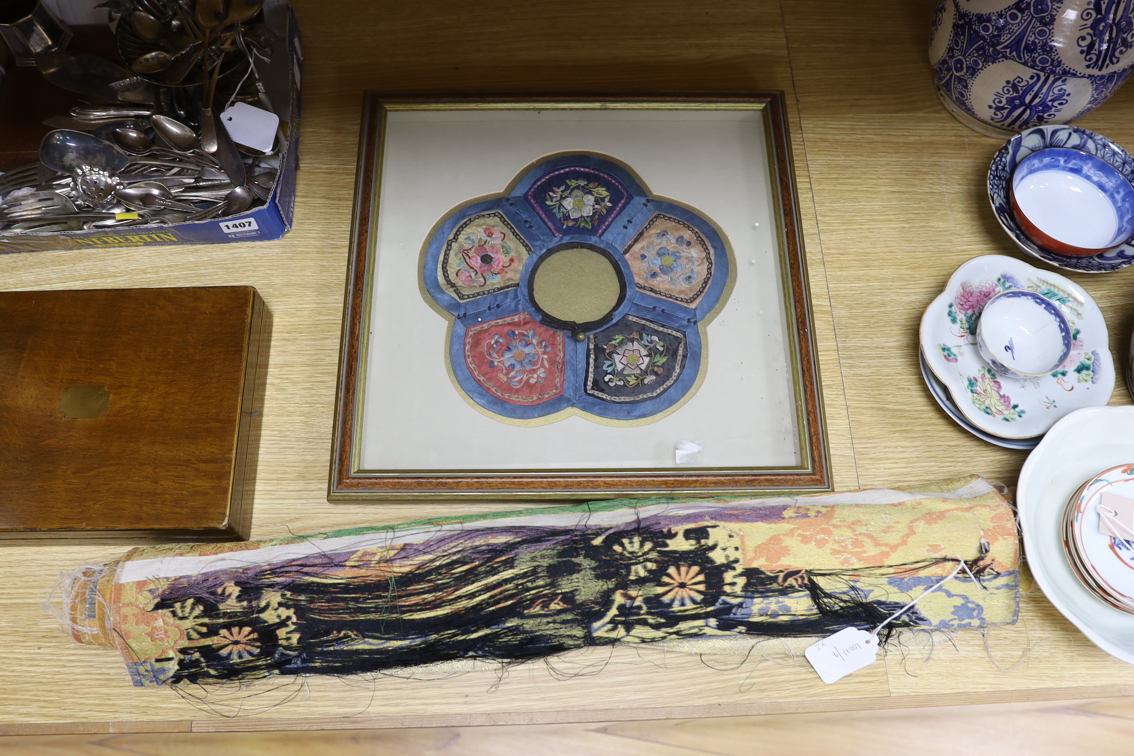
Prompt: will need to grip the floral painted dish at <997, 389>, how wide is it
Response: About 6.5 inches.

Prompt: Okay, and how long is the brocade fabric roll at <550, 585>?
Response: Roughly 27.8 inches at its longest.

Prompt: Guess how far the floral painted dish at <997, 389> is from the lens.
Response: Somewhere near 28.5 inches.

Prompt: depth of the blue and white saucer at <961, 417>
Response: Approximately 28.5 inches.

Prompt: What does the white price tag at <843, 654> measure lengthwise?
Response: Approximately 2.1 inches.

Prompt: Tell me the distance from the camera to the framed embroidery at <577, 302>.
Response: I'd estimate 29.7 inches.

Prompt: the framed embroidery at <577, 302> how wide
Response: Best guess: 15.6 inches.

Prompt: The white teacup at <1023, 334> less wide than 6.6 inches? Reply YES or NO.
Response: YES

